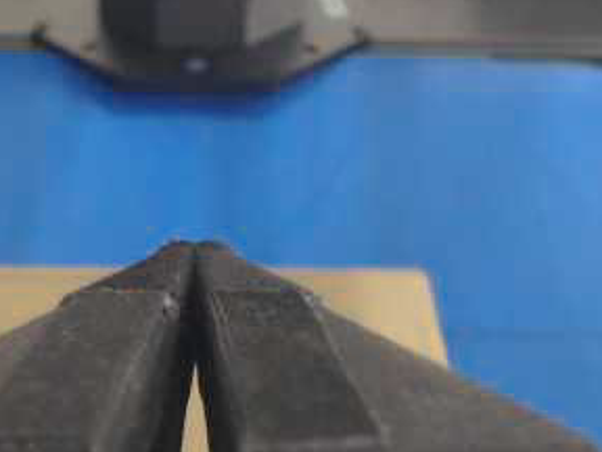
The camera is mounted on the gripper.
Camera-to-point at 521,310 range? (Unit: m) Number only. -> 0.562
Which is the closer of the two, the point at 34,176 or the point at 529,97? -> point at 34,176
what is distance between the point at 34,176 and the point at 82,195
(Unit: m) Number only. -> 0.031
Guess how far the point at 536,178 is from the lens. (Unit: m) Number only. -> 0.661
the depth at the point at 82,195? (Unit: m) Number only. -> 0.626
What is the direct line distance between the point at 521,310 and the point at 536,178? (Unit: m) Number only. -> 0.117
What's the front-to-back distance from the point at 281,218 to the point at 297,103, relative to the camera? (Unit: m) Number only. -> 0.103
